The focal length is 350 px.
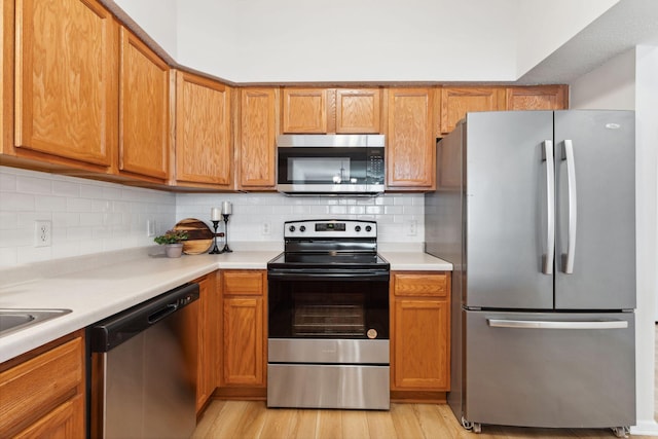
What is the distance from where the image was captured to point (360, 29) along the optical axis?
7.87 feet

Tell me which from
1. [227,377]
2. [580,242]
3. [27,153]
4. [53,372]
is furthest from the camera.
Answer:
[227,377]

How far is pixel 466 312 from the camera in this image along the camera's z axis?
1938 millimetres

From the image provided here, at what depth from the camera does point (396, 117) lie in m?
2.48

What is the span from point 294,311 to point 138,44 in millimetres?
1717

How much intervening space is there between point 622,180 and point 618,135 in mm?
238

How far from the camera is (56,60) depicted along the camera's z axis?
4.18ft

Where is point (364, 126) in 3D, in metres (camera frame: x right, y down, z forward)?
(0.25, -0.66, 2.48)

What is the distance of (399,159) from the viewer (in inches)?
98.0

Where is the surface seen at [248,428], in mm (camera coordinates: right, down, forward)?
(-456, 1179, 1974)

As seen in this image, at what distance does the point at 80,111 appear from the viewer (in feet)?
4.63

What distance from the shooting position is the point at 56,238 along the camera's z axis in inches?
65.4

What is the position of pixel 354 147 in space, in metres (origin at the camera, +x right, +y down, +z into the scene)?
(0.18, -0.50, 2.43)

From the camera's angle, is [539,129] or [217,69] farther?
[217,69]

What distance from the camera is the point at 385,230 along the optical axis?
9.23 ft

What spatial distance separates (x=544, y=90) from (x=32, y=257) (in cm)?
316

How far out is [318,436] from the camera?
1903mm

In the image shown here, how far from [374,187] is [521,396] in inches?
58.6

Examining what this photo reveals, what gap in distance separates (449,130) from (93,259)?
2.36 meters

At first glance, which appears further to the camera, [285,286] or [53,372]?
[285,286]

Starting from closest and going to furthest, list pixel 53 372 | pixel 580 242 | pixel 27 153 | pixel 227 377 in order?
pixel 53 372, pixel 27 153, pixel 580 242, pixel 227 377

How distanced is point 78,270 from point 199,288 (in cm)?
59

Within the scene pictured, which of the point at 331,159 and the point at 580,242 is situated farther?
the point at 331,159
